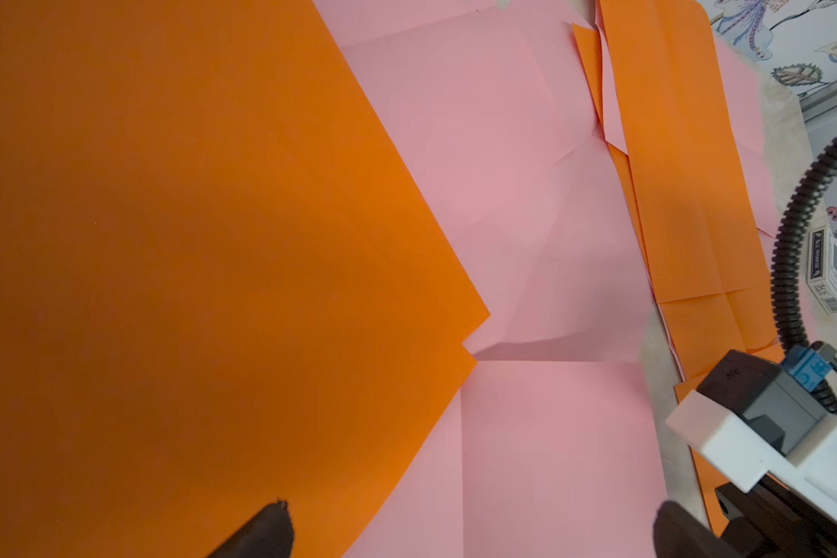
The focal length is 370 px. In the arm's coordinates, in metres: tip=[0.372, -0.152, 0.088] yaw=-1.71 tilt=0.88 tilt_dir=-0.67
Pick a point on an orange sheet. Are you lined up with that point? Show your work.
Orange sheet: pixel (219, 308)
Going straight down, the gripper lands at: (384, 484)
Error right in the picture ≈ -0.066 m
Error up in the picture ≈ 0.061 m
Picture right, in the arm's axes = (cos(yaw), sin(yaw)) = (cos(-1.71), sin(-1.71)) = (-0.139, -0.990)
Picture up, in the arm's axes = (-sin(yaw), cos(yaw)) = (0.990, -0.139)
Move = error right × picture right + error up × picture up = -0.066 × (-0.139, -0.990) + 0.061 × (0.990, -0.139) = (0.070, 0.057) m
Goal = tip + move = (0.372, -0.152) + (0.070, 0.057) = (0.442, -0.095) m
Length of the move = √(0.070² + 0.057²) = 0.090 m
Lined up (within 0.02 m)? 0.090 ≥ 0.02, so no
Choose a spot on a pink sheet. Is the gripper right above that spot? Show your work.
Pink sheet: pixel (565, 492)
Going straight down, the gripper lands at: (384, 484)
Error right in the picture ≈ 0.104 m
Error up in the picture ≈ -0.013 m
Picture right, in the arm's axes = (cos(yaw), sin(yaw)) = (cos(-1.71), sin(-1.71)) = (-0.139, -0.990)
Picture up, in the arm's axes = (-sin(yaw), cos(yaw)) = (0.990, -0.139)
Move = error right × picture right + error up × picture up = 0.104 × (-0.139, -0.990) + (-0.013) × (0.990, -0.139) = (-0.027, -0.101) m
Goal = tip + move = (0.372, -0.152) + (-0.027, -0.101) = (0.345, -0.253) m
Length of the move = √((-0.027)² + (-0.101)²) = 0.105 m
Lined up (within 0.02 m)? 0.105 ≥ 0.02, so no
